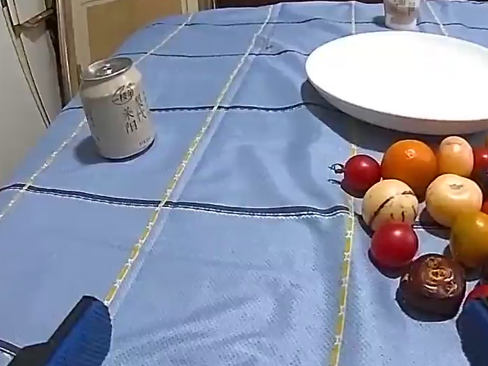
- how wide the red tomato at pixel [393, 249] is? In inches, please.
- 1.3 inches
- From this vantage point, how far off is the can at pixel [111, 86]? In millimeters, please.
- 365 millimeters
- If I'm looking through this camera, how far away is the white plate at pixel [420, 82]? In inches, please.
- 19.0 inches
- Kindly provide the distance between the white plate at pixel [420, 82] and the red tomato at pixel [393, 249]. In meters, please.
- 0.285 meters
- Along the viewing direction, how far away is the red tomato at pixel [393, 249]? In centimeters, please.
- 26.7 centimeters
